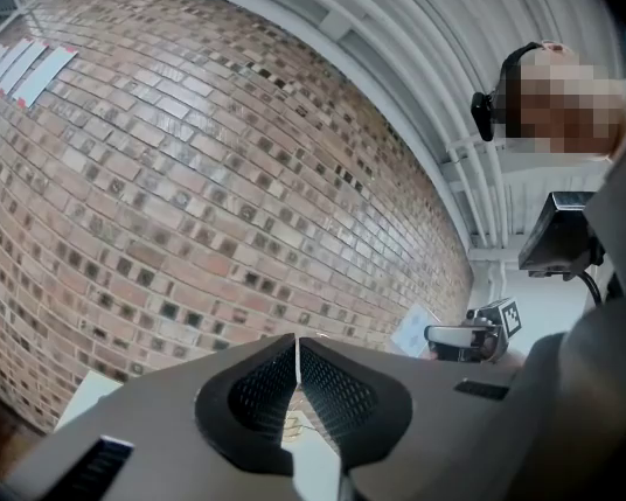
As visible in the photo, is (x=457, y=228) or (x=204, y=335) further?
(x=457, y=228)

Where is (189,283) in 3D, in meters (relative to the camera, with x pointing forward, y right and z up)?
(0.434, -0.353, -0.097)

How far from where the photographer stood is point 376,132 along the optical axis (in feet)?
2.836

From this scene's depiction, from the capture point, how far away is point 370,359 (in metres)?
0.073

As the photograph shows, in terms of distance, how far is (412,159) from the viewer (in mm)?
1091

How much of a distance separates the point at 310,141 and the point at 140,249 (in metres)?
0.690

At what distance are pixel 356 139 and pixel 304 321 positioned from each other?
0.867 metres

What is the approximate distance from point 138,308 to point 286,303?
47.4 centimetres

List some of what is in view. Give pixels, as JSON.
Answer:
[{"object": "stand", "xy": [411, 329]}]

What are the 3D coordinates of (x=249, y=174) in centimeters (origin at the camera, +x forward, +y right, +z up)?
(51.2, -20.1, 24.4)

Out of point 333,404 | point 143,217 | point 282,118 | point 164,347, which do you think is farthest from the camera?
point 282,118

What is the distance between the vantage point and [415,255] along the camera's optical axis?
1094 millimetres

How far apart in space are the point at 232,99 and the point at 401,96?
150.7 cm

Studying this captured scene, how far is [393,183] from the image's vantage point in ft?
3.076

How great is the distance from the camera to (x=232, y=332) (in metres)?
0.506

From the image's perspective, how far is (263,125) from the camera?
524 mm

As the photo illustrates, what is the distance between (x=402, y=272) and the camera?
1.010 metres
